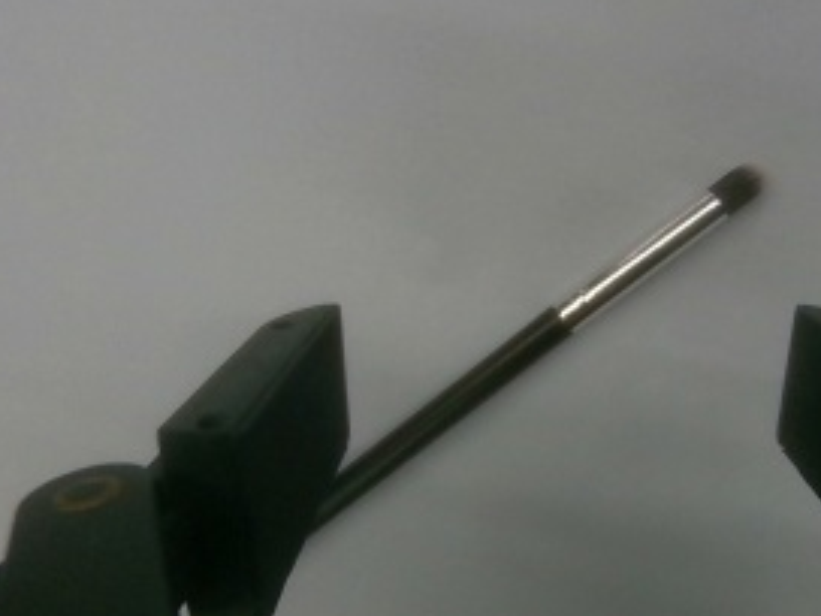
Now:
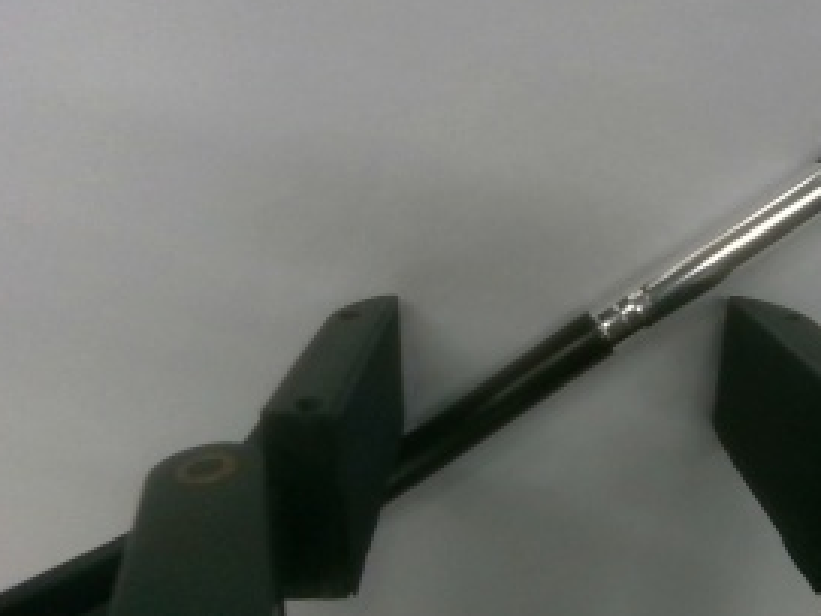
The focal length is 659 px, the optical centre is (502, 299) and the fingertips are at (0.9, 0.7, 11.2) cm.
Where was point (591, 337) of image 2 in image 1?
[554, 324]
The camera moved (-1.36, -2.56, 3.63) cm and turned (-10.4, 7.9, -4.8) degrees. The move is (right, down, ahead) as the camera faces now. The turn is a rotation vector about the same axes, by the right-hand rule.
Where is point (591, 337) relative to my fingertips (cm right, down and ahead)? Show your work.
Match in image 1: (554, 324)
Lens distortion: small
Without the rotation = (554, 324) rotated by (10.4, -7.9, 4.8) degrees = (466, 204)
Disparity in y = 204 − 337 = -133 px
Pixels from centre = 204 − 299 = -95 px
Depth = (focal length × move down − pixels from centre × move ahead) / disparity = (659 × (-2.56) − (-95) × 3.63) / (-133) = (-1687.04 − (-344.85)) / (-133) = -1342.19 / (-133) = 10.1 cm
Right of the camera = (x − centre x) × depth / focal length = (591 − 502) × 10.1 / 659 = 1.4 cm
Down from the camera = (y − centre y) × depth / focal length = (337 − 299) × 10.1 / 659 = 0.6 cm
Offset = (right, down, depth) − fingertips = (1.4, 0.6, 10.1) − (0.9, 0.7, 11.2) = (0.5, -0.1, -1.1) cm
Between the fingers? yes
